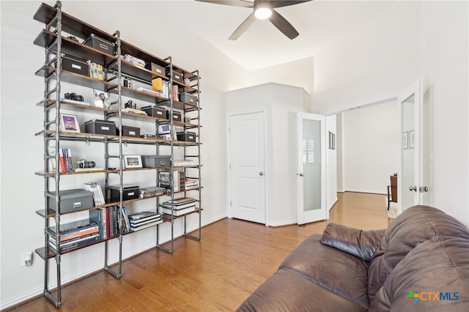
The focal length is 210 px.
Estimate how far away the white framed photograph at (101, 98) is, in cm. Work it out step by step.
Edge pixels: (101, 90), (101, 108)
Actual size ~ 18.2 cm
Size in pixels = 108 - 90 = 18 px
Distance from the camera = focal length * actual size / size in pixels = 210 * 18.2 / 18 = 212.3 cm
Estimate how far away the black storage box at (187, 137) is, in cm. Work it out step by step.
Edge pixels: (176, 135), (196, 137)
Actual size ~ 28.9 cm
Size in pixels = sqrt((196 - 176)**2 + (137 - 135)**2) = 20 px
Distance from the camera = focal length * actual size / size in pixels = 210 * 28.9 / 20 = 303.4 cm
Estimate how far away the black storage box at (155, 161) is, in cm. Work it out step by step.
Edge pixels: (141, 161), (170, 161)
Actual size ~ 36.2 cm
Size in pixels = 170 - 141 = 29 px
Distance from the camera = focal length * actual size / size in pixels = 210 * 36.2 / 29 = 262.1 cm
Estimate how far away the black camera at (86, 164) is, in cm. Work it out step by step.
Edge pixels: (76, 163), (95, 163)
Actual size ~ 18.9 cm
Size in pixels = 95 - 76 = 19 px
Distance from the camera = focal length * actual size / size in pixels = 210 * 18.9 / 19 = 208.9 cm
